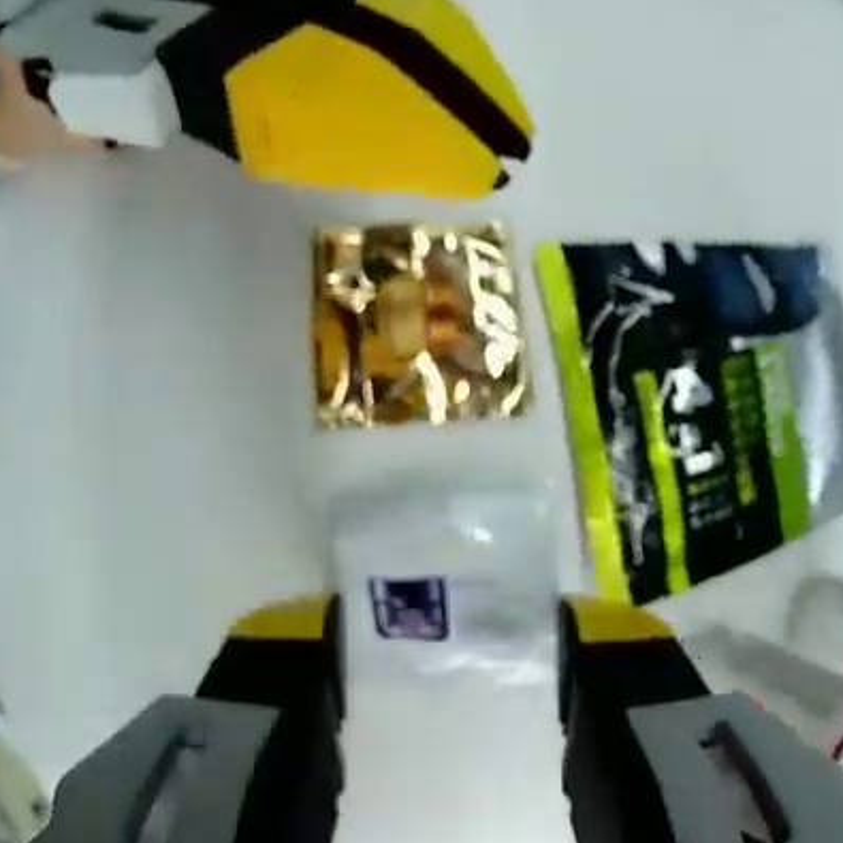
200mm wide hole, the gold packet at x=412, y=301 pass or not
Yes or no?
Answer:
Yes
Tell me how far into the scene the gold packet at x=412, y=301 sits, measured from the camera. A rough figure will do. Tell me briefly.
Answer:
The gold packet at x=412, y=301 sits 5in from the camera.
